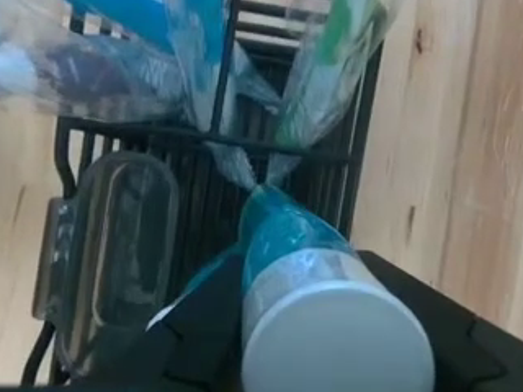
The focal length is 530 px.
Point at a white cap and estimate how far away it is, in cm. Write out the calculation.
Location: (339, 360)
Endpoints: (242, 374), (433, 369)
Size in pixels = √((433 - 242)² + (374 - 369)²) = 191 px
Physical size ≈ 2.4 cm
Depth = focal length × physical size / size in pixels = 530 × 2.4 / 191 = 6.7 cm
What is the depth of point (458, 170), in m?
0.224
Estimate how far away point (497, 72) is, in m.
0.223
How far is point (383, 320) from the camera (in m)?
0.065
